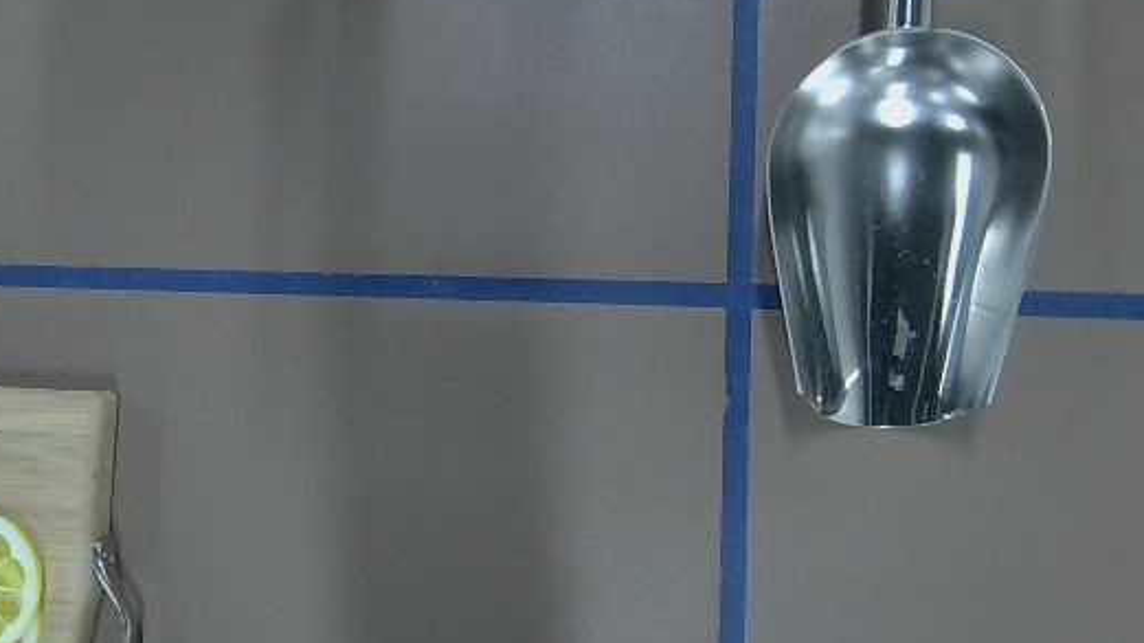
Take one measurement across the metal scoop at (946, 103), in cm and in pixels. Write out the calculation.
Actual size ≈ 8.2 cm
Endpoints: (806, 77), (1045, 122)
Size in the image = √((1045 - 806)² + (122 - 77)²) = 243 px
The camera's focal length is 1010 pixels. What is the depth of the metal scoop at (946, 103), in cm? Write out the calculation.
Distance = focal length · actual size / size in the image = 1010 · 8.2 / 243 = 34.1 cm
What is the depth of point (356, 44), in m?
0.439
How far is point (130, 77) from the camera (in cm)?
45.3
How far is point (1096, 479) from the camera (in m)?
0.382
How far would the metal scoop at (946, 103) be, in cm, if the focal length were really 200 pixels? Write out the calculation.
Distance = focal length · actual size / size in the image = 200 · 8.2 / 243 = 6.7 cm
